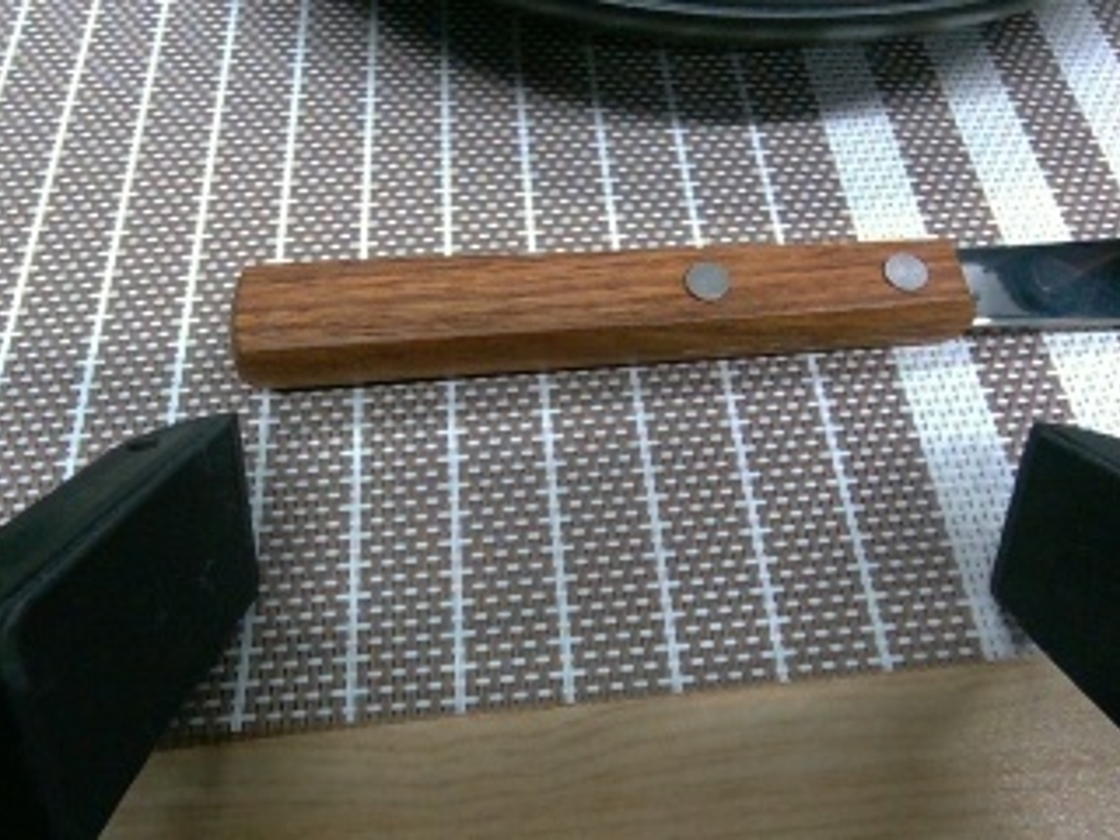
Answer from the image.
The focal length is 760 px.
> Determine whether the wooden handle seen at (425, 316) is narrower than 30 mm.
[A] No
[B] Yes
B
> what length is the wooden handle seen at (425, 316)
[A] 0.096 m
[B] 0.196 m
A
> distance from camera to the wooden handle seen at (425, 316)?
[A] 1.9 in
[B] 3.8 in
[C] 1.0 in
B
